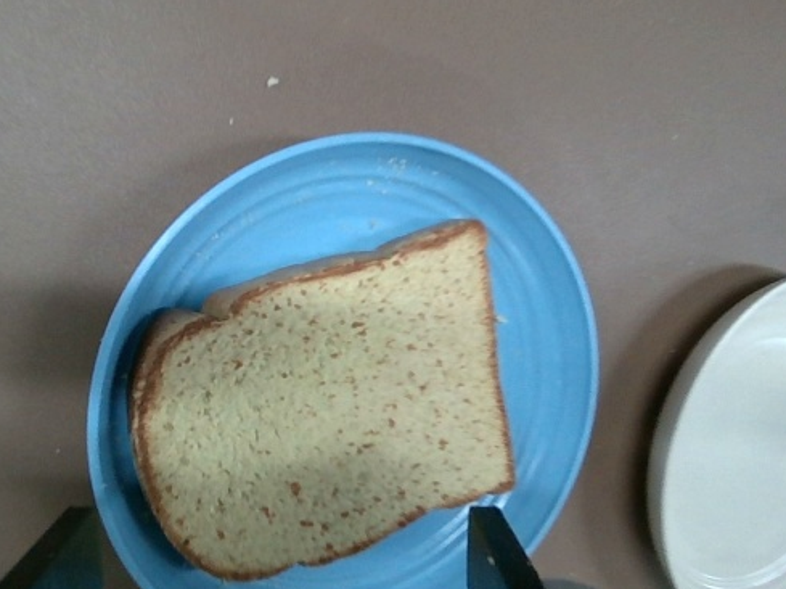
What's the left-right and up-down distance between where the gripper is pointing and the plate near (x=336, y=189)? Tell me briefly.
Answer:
You'd go 1 inch to the right and 4 inches up.
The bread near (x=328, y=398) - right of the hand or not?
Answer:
yes
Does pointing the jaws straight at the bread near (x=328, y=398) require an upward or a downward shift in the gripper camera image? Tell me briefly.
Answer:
Up, in the camera frame.
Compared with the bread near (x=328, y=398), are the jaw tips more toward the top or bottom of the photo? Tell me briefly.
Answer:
The jaw tips are nearer the bottom of the photo than the bread near (x=328, y=398).
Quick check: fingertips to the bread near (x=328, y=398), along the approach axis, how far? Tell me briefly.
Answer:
2 inches or so.
